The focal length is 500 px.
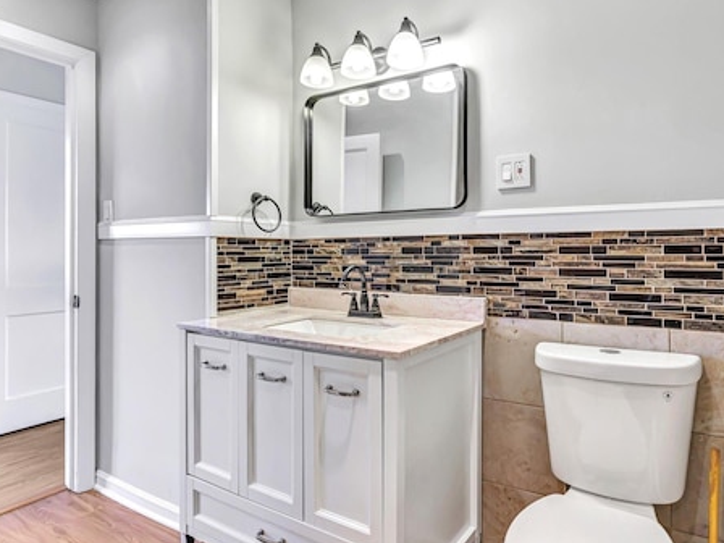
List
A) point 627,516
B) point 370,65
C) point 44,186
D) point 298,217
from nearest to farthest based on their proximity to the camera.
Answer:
1. point 627,516
2. point 370,65
3. point 298,217
4. point 44,186

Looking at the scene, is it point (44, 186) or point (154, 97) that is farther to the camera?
point (44, 186)

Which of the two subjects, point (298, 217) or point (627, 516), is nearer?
point (627, 516)

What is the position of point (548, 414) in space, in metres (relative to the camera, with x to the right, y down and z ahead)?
(0.57, 0.43, 1.44)

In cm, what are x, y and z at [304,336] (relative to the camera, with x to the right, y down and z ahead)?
(-17, 20, 152)

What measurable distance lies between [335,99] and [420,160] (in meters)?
0.53

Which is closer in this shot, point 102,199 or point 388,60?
point 388,60

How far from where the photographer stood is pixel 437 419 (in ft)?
4.95

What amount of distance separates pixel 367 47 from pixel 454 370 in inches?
50.1

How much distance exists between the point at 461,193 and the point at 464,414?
0.79m

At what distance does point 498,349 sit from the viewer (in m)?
1.70

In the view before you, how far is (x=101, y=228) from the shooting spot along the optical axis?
8.09 feet

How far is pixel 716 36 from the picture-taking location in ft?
4.38

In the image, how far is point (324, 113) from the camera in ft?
7.23

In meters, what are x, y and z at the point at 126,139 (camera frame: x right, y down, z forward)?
(-1.04, -0.59, 2.35)

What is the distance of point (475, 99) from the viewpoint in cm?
178

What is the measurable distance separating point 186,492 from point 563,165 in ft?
5.69

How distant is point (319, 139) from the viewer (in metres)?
2.22

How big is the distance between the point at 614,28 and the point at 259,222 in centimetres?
153

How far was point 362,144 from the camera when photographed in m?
2.06

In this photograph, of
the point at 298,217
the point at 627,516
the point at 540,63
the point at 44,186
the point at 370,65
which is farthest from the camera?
the point at 44,186

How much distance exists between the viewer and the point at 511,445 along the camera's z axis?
167cm

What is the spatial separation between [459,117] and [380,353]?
963 millimetres
